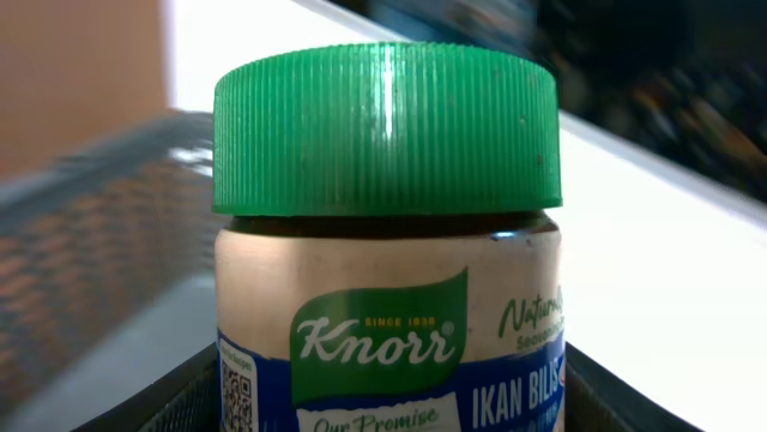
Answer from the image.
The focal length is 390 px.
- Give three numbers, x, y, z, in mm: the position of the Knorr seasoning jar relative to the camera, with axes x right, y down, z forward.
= (0, -10, 59)
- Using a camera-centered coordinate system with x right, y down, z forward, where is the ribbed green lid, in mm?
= (-2, -13, 59)
